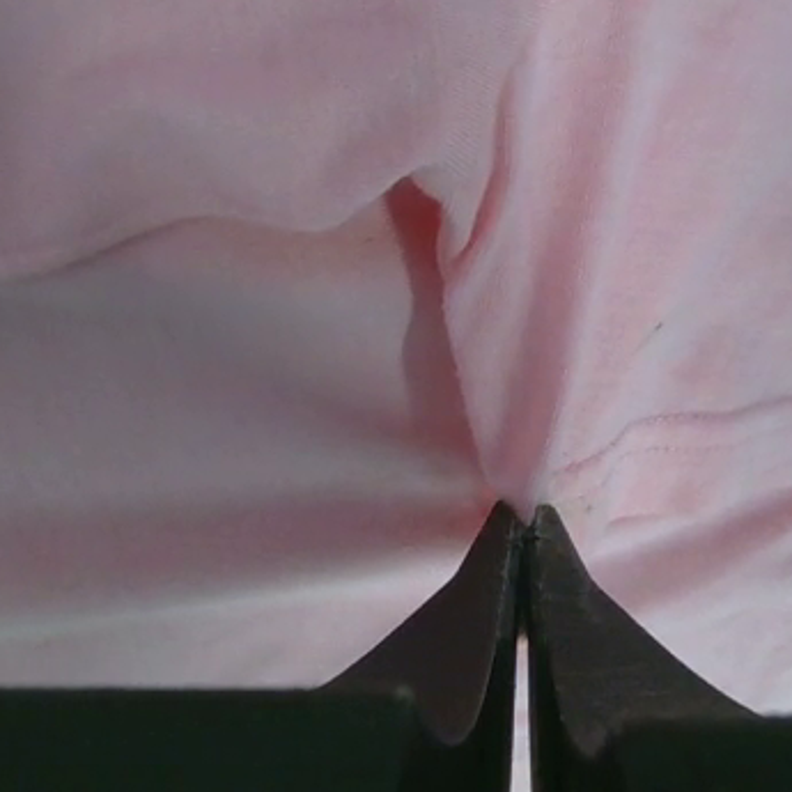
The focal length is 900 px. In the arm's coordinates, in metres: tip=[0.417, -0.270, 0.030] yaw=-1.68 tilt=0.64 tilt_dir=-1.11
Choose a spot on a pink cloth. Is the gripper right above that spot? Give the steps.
Pink cloth: pixel (272, 207)
Spot straight below the gripper: (494, 498)
Gap right in the image ≈ -0.031 m
Gap up in the image ≈ 0.057 m
Image right, in the arm's axes = (cos(yaw), sin(yaw)) = (cos(-1.68), sin(-1.68)) = (-0.109, -0.994)
Image up, in the arm's axes = (-sin(yaw), cos(yaw)) = (0.994, -0.109)
Move = gap right × image right + gap up × image up = -0.031 × (-0.109, -0.994) + 0.057 × (0.994, -0.109) = (0.060, 0.025) m
Goal = tip + move = (0.417, -0.270) + (0.060, 0.025) = (0.477, -0.245) m
Distance to move = √(0.060² + 0.025²) = 0.065 m
Lined up (within 0.02 m)? 0.065 ≥ 0.02, so no
